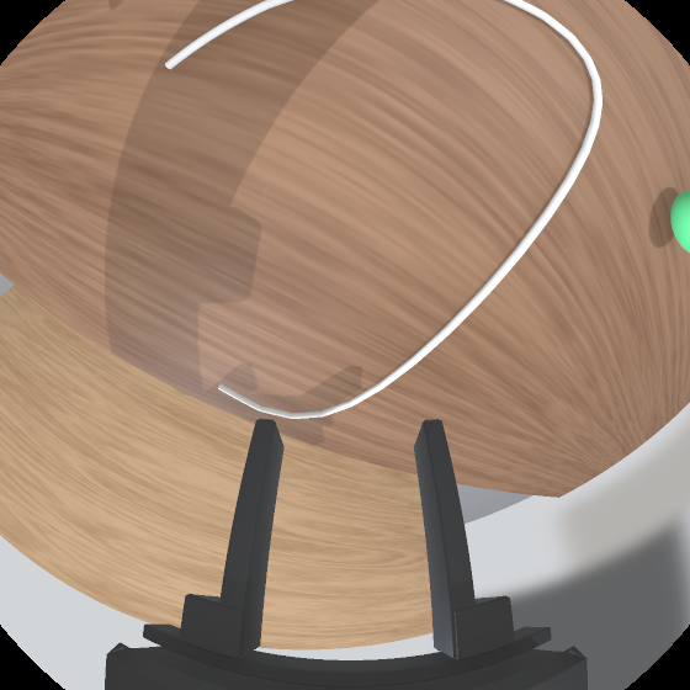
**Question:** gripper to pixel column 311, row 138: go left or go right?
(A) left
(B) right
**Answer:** (A) left

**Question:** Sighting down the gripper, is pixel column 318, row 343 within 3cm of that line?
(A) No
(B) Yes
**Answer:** (B) Yes

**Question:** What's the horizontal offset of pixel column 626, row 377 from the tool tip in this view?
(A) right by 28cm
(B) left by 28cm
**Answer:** (A) right by 28cm

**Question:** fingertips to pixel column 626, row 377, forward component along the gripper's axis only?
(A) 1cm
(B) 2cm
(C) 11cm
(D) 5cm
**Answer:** (D) 5cm

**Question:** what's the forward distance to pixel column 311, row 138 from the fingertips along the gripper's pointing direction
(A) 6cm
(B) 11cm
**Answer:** (A) 6cm

